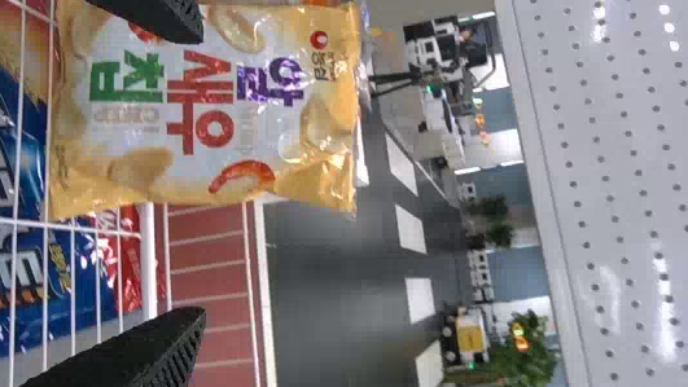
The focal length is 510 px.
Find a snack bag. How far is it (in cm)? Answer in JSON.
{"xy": [231, 118], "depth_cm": 39.4}
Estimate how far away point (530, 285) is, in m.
7.011
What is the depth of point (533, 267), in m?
7.060
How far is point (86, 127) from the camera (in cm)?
37.1
